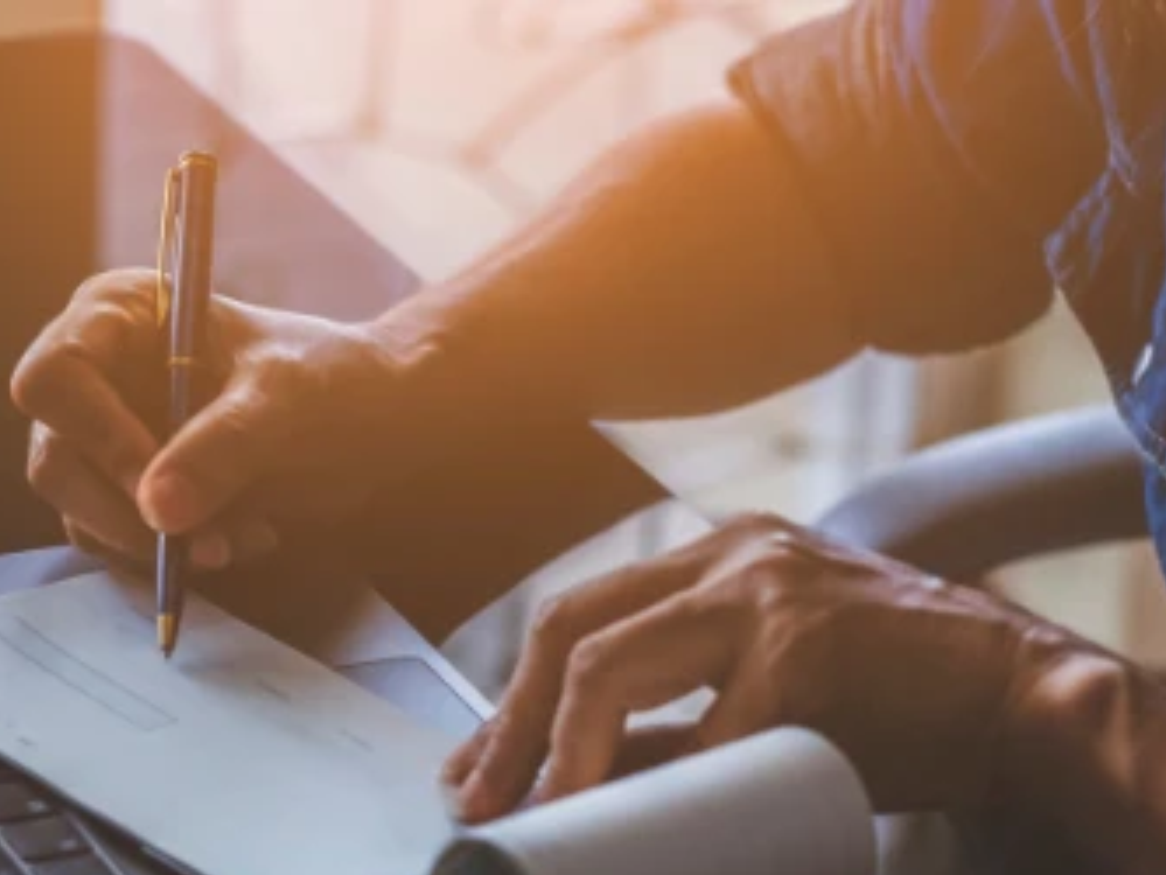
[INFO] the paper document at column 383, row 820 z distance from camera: 85.7 cm
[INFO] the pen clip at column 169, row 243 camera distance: 99.2 cm
